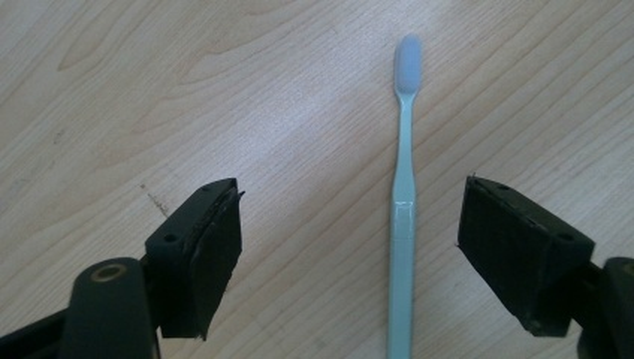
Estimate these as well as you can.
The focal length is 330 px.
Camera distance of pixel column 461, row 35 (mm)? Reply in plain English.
Roughly 166 mm from the viewpoint.
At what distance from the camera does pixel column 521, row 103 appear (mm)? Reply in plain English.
167 mm.
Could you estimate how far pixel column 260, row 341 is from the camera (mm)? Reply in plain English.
Its depth is about 196 mm.
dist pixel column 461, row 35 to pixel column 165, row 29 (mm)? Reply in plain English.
159 mm
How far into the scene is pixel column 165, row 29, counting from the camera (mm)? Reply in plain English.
I'd estimate 178 mm.
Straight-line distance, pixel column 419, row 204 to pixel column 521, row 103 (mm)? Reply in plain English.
73 mm
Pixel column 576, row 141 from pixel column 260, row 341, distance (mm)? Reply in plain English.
I get 207 mm.
